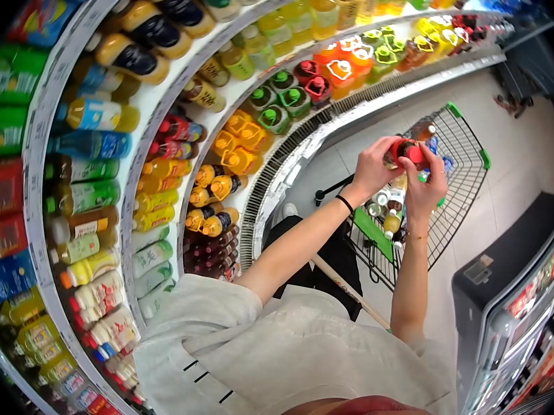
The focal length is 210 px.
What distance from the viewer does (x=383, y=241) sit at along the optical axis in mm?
846

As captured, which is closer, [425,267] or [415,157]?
[415,157]

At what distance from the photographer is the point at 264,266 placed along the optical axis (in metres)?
0.388

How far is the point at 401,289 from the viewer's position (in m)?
0.372

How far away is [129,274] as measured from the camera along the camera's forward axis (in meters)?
0.511

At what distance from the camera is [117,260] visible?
46.6cm

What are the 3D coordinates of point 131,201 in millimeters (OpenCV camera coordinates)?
(-382, -15, 467)

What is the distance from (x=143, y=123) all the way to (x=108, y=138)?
0.094 m

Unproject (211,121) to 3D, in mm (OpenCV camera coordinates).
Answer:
(-225, -293, 663)

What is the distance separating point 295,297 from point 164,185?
0.532 metres

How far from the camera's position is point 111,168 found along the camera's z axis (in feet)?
1.290

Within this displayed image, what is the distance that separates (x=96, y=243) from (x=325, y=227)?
551mm

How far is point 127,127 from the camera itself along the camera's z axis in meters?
0.372

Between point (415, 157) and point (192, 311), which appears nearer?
point (192, 311)

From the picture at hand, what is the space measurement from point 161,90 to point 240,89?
0.317m

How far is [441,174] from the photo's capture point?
288mm

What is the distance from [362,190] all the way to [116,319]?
786 millimetres

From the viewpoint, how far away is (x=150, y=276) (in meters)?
0.683

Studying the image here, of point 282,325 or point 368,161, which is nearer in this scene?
point 282,325

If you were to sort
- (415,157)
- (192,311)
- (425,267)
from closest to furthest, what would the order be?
(192,311)
(415,157)
(425,267)

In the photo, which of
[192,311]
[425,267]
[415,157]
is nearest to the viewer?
[192,311]

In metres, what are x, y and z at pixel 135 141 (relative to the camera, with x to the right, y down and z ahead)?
(-0.328, -0.152, 0.396)

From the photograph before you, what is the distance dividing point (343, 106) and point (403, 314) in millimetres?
939
